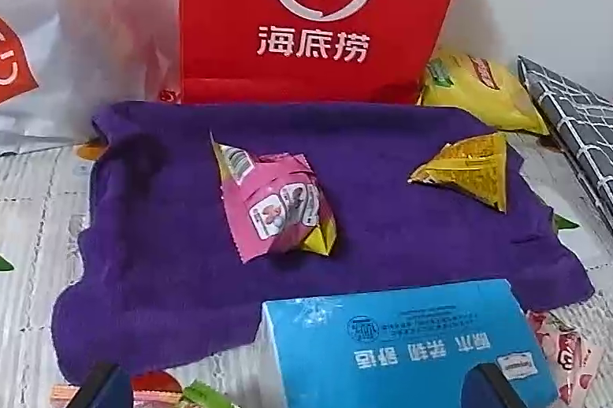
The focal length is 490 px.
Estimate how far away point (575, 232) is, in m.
0.407
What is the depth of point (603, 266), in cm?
38.3
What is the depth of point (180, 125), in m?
0.389
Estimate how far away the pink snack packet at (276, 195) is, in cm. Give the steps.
Real size ≈ 6.2 cm
Endpoints: (224, 205), (319, 187)
Apparent size = √((319 − 224)² + (205 − 187)²) = 97 px
Depth = focal length × real size ÷ apparent size = 490 × 6.2 ÷ 97 = 31.3 cm
